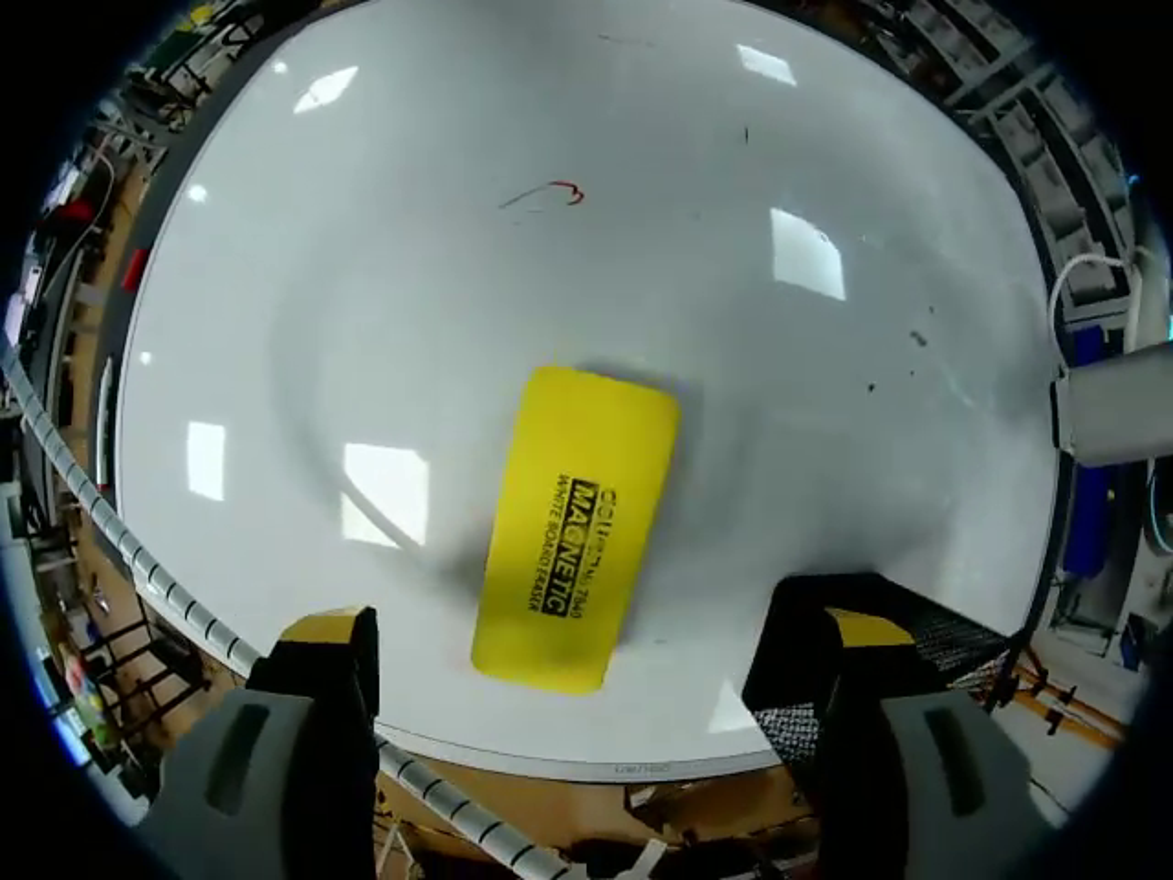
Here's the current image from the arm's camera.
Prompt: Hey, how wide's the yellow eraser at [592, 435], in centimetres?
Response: 4.7

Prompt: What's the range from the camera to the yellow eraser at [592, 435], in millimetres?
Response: 116

